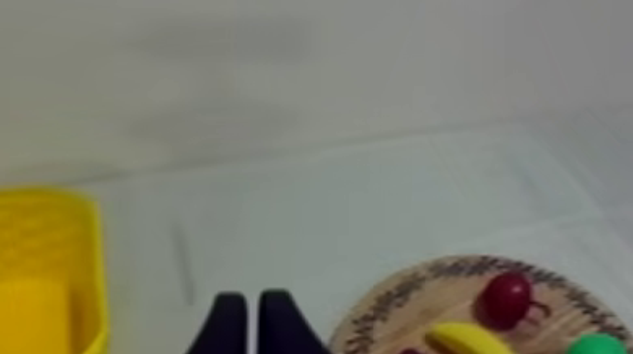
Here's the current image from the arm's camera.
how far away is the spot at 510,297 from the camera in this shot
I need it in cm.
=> It's 57.3cm away.
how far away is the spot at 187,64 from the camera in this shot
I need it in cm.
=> It's 68.8cm away.
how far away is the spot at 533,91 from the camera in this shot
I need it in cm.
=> It's 87.1cm away.
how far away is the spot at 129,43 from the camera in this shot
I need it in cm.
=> It's 65.1cm away.
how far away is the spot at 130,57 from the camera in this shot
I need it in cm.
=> It's 66.1cm away.
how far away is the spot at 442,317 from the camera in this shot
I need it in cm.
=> It's 59.7cm away.
